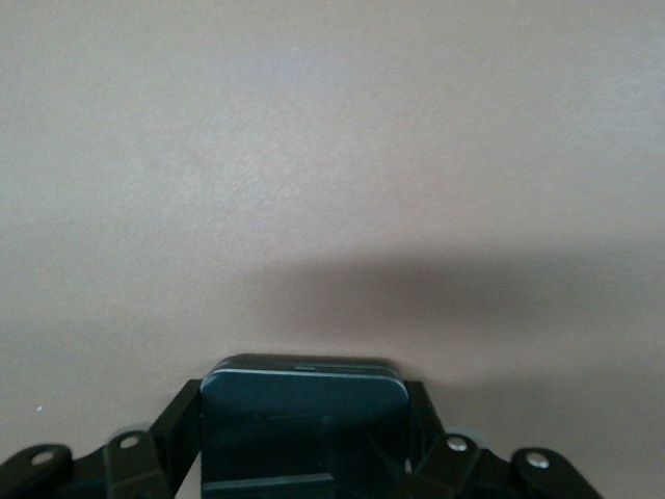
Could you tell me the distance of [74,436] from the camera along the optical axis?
0.530ft

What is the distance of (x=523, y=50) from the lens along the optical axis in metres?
0.144

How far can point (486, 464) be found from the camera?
0.105 metres

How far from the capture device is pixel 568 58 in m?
0.143

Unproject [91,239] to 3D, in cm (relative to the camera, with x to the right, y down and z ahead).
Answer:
(-9.6, -0.5, 15.7)

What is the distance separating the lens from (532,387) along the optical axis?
0.491 feet

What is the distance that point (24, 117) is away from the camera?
0.511 feet

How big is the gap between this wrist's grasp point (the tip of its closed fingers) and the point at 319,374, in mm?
35

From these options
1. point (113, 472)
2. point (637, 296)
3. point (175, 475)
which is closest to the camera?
point (113, 472)

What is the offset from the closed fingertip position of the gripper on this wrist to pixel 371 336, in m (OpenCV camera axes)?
(0.025, -0.027, -0.011)

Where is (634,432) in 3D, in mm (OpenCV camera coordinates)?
(111, 68, 148)

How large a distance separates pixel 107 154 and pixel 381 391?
13.6 centimetres

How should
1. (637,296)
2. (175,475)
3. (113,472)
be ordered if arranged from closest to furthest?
(113,472) < (175,475) < (637,296)

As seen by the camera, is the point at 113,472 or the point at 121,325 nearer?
the point at 113,472

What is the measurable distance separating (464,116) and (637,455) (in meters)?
0.141

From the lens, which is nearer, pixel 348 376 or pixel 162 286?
pixel 348 376

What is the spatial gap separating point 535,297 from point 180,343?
0.447 ft

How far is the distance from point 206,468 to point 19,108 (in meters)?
0.154

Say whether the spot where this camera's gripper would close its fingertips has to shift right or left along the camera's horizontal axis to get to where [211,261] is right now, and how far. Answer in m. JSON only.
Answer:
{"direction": "left", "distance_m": 0.037}

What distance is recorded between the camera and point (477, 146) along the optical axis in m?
0.147

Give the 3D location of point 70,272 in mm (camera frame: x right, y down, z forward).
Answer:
(-105, 9, 158)

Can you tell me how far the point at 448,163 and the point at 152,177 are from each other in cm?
11.2

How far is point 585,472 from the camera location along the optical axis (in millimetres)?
150

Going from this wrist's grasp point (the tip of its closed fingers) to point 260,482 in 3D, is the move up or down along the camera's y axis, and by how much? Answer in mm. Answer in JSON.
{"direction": "down", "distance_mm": 20}

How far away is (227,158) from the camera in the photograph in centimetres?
15.2

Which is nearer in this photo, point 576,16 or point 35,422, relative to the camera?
point 576,16

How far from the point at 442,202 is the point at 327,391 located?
0.079 metres
